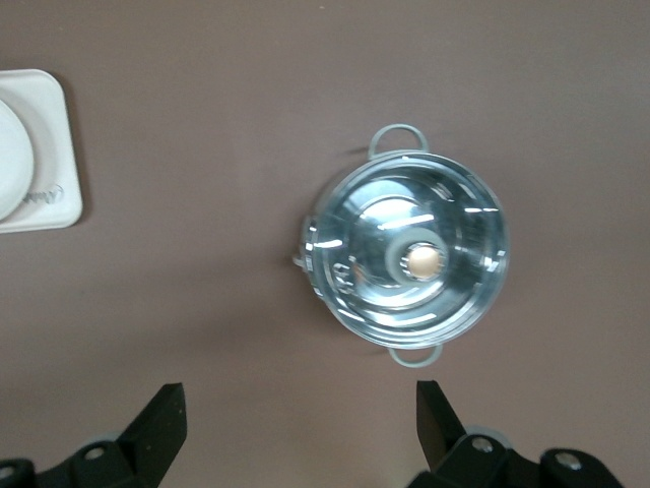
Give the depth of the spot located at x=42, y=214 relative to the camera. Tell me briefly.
57.5 centimetres, roughly.

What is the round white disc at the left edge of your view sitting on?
A white base with rounded corners

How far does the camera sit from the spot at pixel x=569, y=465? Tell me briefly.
It's 9.3 centimetres away.

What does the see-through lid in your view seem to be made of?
Clear glass

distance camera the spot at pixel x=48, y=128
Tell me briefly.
56.3 centimetres or so.

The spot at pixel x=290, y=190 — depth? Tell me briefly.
The spot at pixel x=290, y=190 sits about 58.4 centimetres away.

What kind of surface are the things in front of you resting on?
A plain brownish flat surface

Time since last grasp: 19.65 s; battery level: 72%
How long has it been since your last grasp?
19.65 s

